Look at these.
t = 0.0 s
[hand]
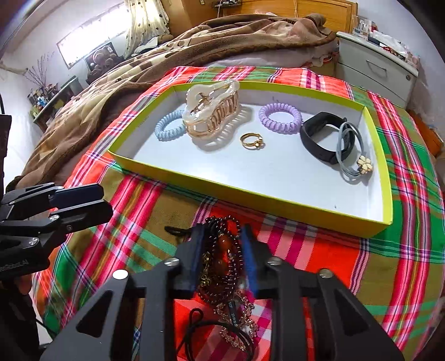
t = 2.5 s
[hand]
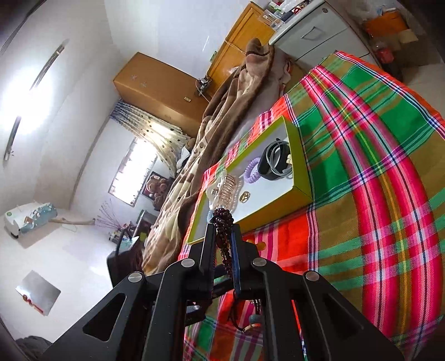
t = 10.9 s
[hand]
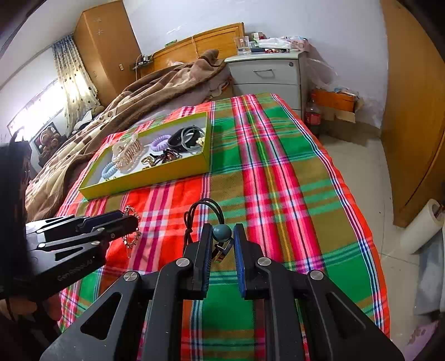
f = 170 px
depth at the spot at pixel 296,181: 19.2 centimetres
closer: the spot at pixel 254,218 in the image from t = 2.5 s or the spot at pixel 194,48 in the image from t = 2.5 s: the spot at pixel 254,218 in the image from t = 2.5 s
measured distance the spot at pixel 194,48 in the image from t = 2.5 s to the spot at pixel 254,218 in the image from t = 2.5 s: 201.5 centimetres
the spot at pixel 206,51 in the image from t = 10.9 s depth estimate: 84.6 centimetres
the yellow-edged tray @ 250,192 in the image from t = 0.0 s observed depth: 10.5 centimetres
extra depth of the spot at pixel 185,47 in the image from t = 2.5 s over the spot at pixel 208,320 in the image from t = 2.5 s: 123.8 centimetres
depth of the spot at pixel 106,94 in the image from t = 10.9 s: 167.7 centimetres
